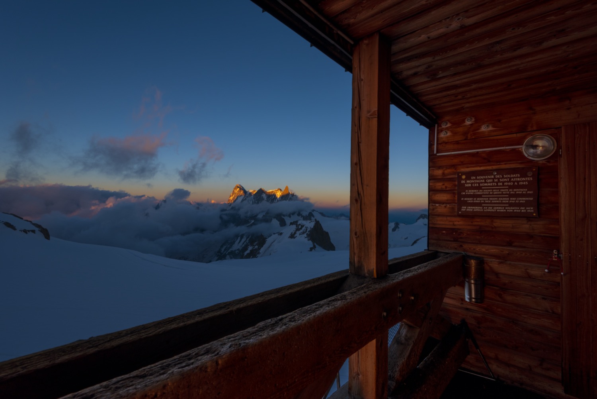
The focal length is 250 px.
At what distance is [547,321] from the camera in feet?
10.4

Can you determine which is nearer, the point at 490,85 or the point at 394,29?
the point at 394,29

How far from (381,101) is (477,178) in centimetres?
263

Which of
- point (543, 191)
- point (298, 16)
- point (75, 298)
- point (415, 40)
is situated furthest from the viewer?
point (75, 298)

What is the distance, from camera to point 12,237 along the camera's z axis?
76.0 ft

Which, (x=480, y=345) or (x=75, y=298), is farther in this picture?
(x=75, y=298)

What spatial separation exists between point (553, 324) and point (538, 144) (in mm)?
2298

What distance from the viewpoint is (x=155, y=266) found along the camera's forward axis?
67.5 ft

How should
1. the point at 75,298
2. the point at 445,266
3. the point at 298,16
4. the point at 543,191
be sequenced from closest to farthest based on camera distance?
the point at 298,16, the point at 445,266, the point at 543,191, the point at 75,298

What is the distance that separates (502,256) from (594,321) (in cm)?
103

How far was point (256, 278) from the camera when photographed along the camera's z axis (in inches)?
771

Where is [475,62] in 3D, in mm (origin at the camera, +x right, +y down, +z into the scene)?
(1755, -1362, 2459)

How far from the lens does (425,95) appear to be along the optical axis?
10.6 ft

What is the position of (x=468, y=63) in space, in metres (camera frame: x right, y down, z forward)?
(1.70, -1.36, 2.47)

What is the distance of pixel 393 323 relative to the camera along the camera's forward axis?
175cm

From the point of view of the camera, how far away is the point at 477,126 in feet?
11.9

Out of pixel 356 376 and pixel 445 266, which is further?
pixel 445 266

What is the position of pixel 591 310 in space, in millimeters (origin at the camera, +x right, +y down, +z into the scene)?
(3424, 1294, 2893)

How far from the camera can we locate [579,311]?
2951mm

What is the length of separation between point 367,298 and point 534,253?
10.5 ft

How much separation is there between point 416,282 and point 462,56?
7.07 ft

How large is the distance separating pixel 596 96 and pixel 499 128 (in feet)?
2.92

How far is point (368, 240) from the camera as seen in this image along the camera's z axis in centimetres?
192
